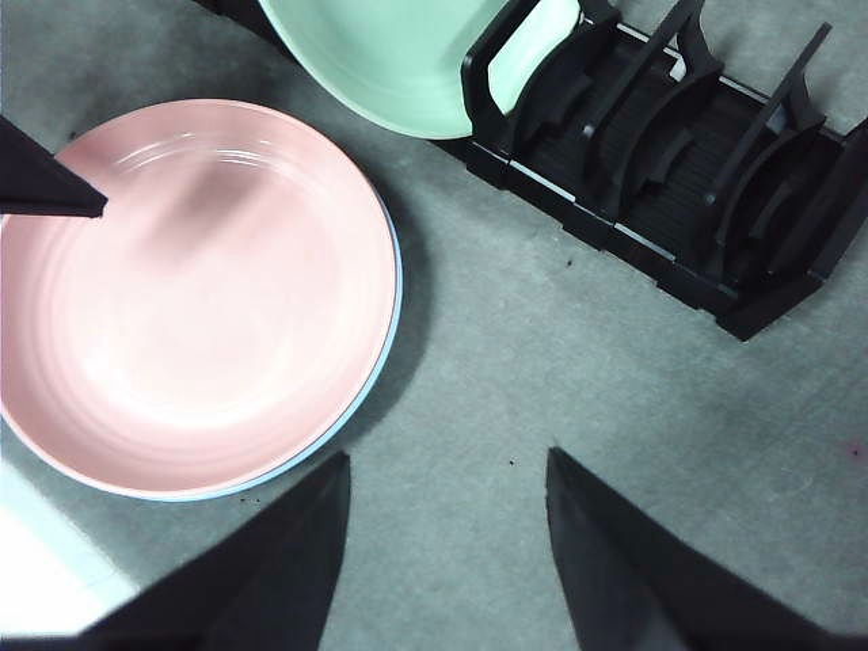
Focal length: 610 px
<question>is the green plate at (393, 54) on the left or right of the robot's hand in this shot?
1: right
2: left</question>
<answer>2</answer>
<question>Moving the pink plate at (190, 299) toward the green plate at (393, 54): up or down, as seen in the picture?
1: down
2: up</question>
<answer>2</answer>
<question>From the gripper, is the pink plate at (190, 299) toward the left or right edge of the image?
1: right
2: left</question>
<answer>2</answer>
